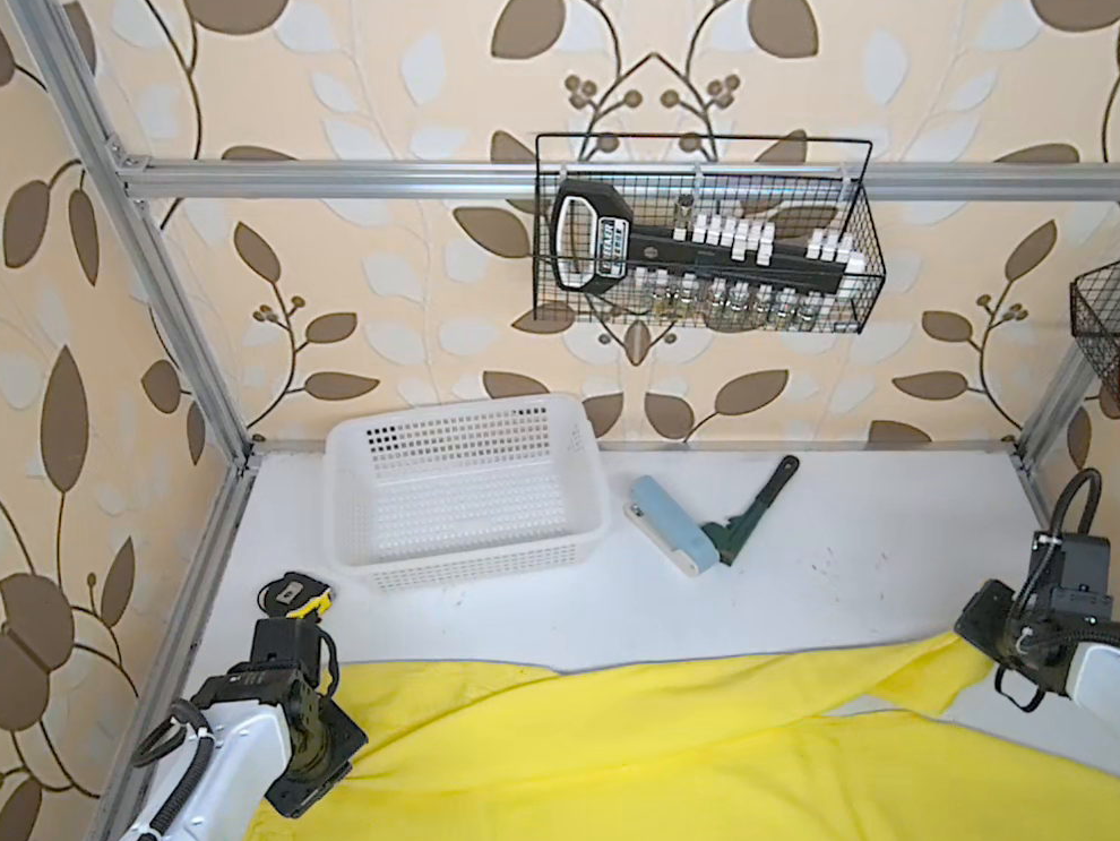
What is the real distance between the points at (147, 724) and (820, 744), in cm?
79.3
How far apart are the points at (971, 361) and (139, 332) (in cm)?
110.0
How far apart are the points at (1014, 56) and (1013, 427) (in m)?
0.555
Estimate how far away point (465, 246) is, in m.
1.021
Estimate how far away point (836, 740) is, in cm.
92.4
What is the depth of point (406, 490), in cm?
117.8
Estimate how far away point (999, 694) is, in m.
0.803
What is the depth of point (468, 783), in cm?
92.1
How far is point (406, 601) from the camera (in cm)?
107.6
